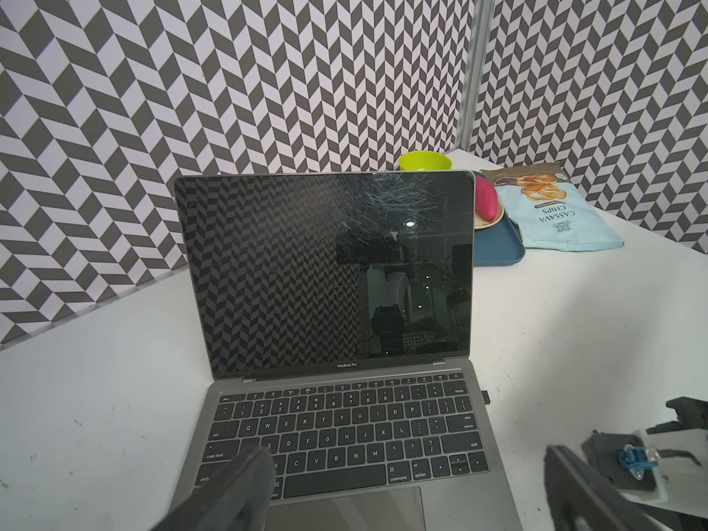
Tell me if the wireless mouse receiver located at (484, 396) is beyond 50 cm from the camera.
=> No.
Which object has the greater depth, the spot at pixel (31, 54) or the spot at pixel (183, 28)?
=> The spot at pixel (183, 28).
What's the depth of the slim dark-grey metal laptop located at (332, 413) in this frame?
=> Maybe 31.6 cm.
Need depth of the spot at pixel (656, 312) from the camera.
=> Approximately 39.1 cm.
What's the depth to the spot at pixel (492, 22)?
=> About 69.7 cm.
